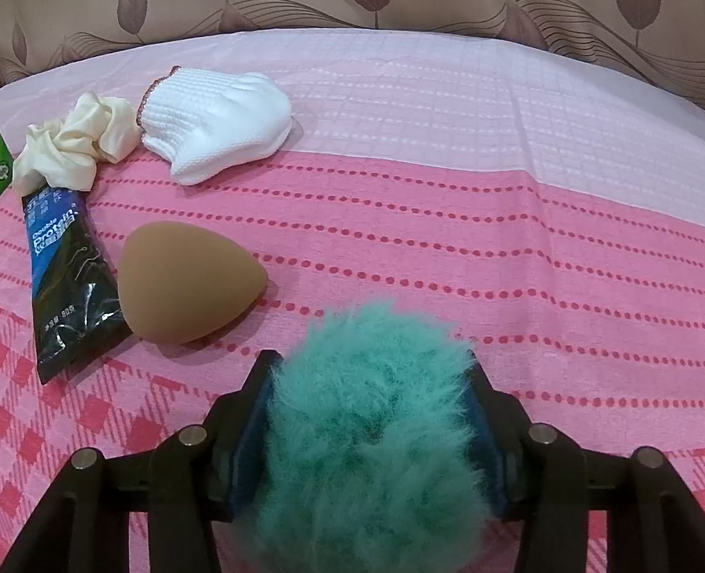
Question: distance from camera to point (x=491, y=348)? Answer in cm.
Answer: 12.8 cm.

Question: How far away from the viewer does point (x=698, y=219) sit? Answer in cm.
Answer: 16.3 cm.

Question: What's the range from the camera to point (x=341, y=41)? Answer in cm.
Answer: 29.0 cm.

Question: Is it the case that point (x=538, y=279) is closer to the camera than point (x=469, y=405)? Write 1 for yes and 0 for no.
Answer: 0

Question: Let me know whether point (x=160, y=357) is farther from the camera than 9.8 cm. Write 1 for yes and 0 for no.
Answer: 1

